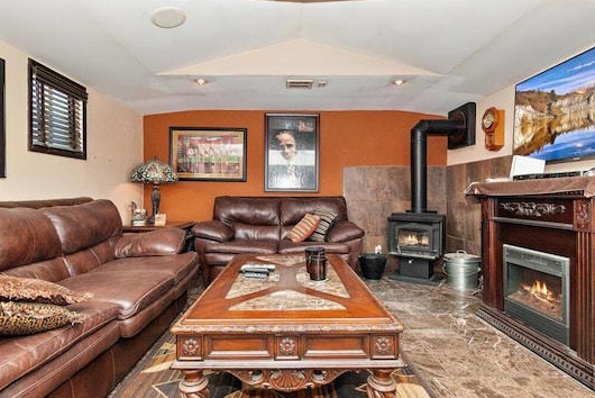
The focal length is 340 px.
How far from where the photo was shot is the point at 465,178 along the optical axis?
4.27m

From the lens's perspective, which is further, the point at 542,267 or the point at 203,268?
the point at 203,268

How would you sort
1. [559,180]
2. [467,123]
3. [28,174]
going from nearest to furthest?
[559,180], [28,174], [467,123]

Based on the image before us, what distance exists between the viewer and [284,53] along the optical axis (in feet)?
11.2

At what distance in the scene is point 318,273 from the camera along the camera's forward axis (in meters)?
1.96

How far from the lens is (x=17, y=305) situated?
1.21 meters

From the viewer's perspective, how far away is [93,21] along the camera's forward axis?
7.56 feet

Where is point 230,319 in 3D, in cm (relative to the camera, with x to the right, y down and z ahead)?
(-28, 50, 140)

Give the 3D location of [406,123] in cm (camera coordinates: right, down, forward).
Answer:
(150, -105, 475)

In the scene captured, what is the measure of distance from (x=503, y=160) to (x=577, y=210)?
1.68 m

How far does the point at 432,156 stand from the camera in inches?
188

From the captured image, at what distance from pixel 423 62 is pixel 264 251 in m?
2.43

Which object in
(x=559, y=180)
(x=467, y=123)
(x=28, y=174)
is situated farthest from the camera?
(x=467, y=123)

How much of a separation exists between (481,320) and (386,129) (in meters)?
2.73

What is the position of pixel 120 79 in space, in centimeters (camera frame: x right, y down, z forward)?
(-173, -117, 327)

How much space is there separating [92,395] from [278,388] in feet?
3.15

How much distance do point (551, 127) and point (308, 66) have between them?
2.17 metres

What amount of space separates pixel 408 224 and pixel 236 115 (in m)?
2.66

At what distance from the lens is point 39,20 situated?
2.14 meters

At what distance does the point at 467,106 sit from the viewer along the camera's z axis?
4.13 m

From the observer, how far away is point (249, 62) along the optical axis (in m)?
3.39

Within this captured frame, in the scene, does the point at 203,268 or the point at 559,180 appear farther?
the point at 203,268

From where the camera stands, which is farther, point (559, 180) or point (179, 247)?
point (179, 247)
